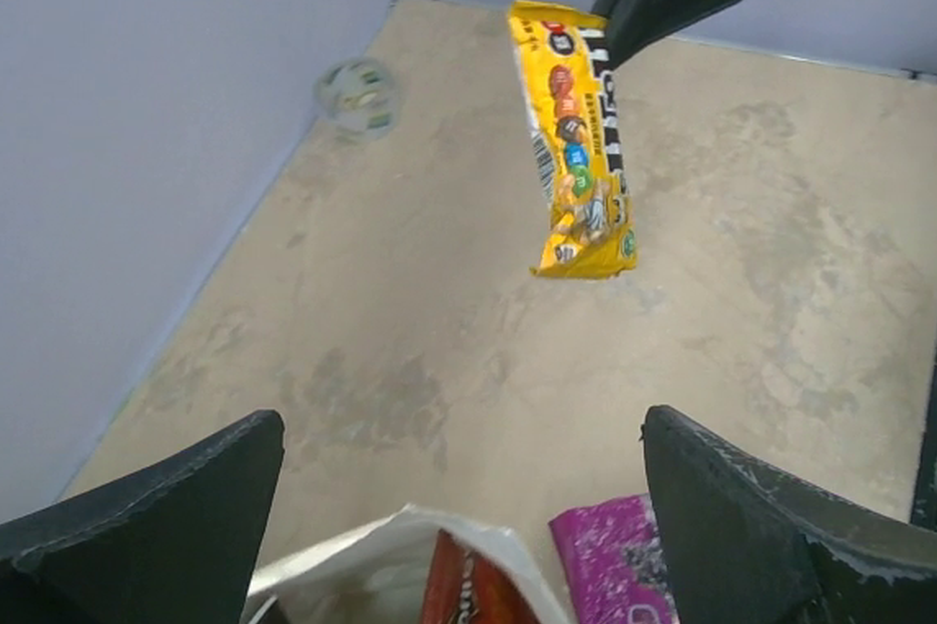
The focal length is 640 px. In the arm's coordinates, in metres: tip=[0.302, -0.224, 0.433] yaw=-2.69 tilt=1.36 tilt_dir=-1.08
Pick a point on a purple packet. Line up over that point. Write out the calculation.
Purple packet: pixel (610, 551)
Spot straight below the gripper: (568, 603)
Gap right in the image ≈ 0.035 m
Gap up in the image ≈ 0.029 m
Image right, in the arm's axes = (cos(yaw), sin(yaw)) = (cos(-2.69), sin(-2.69)) = (-0.900, -0.436)
Image up, in the arm's axes = (-sin(yaw), cos(yaw)) = (0.436, -0.900)
Move = gap right × image right + gap up × image up = 0.035 × (-0.900, -0.436) + 0.029 × (0.436, -0.900) = (-0.019, -0.041) m
Target = tip + move = (0.302, -0.224) + (-0.019, -0.041) = (0.283, -0.265) m
Length of the move = √((-0.019)² + (-0.041)²) = 0.045 m
Lined up to begin with (within 0.02 m)? 0.045 ≥ 0.02, so no
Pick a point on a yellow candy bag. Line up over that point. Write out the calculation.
Yellow candy bag: pixel (559, 40)
Spot straight below the gripper: (568, 603)
Gap right in the image ≈ 0.030 m
Gap up in the image ≈ 0.180 m
Image right, in the arm's axes = (cos(yaw), sin(yaw)) = (cos(-2.69), sin(-2.69)) = (-0.900, -0.436)
Image up, in the arm's axes = (-sin(yaw), cos(yaw)) = (0.436, -0.900)
Move = gap right × image right + gap up × image up = 0.030 × (-0.900, -0.436) + 0.180 × (0.436, -0.900) = (0.051, -0.175) m
Target = tip + move = (0.302, -0.224) + (0.051, -0.175) = (0.353, -0.399) m
Length of the move = √(0.051² + (-0.175)²) = 0.182 m
Lined up to begin with (within 0.02 m)? 0.182 ≥ 0.02, so no
